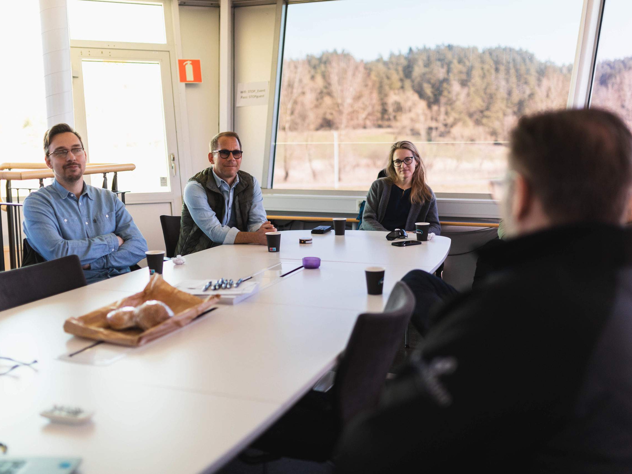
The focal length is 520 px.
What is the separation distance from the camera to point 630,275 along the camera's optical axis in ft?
2.53

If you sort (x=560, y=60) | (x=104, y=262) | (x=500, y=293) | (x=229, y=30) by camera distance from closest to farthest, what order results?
(x=500, y=293), (x=104, y=262), (x=560, y=60), (x=229, y=30)

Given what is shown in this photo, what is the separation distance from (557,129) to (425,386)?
0.44 meters

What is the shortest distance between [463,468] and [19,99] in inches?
213

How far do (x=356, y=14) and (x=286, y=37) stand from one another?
2.45 feet

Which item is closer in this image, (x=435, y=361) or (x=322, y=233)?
(x=435, y=361)

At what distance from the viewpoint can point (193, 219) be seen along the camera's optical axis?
3.46 meters

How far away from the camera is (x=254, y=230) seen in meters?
3.57

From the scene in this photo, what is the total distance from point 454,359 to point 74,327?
1.21 m

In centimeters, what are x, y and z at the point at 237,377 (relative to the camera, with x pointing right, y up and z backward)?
(-19, -33, -123)

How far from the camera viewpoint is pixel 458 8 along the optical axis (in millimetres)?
4700

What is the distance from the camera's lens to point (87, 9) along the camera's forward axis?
4960 millimetres

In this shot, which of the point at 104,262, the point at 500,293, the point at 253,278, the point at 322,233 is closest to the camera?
the point at 500,293

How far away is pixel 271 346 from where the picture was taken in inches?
56.3

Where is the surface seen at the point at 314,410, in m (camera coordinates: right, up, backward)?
(0.00, -0.53, -1.59)

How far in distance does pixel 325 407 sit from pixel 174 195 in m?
4.17

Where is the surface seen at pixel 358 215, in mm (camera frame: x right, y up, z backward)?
(361, 187, -4402)

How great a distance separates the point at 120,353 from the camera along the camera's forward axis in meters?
1.39

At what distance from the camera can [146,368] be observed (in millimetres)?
1295

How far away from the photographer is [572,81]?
4415 mm

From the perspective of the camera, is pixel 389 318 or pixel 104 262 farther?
pixel 104 262

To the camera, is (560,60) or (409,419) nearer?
(409,419)

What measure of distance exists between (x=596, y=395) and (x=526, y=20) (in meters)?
4.57
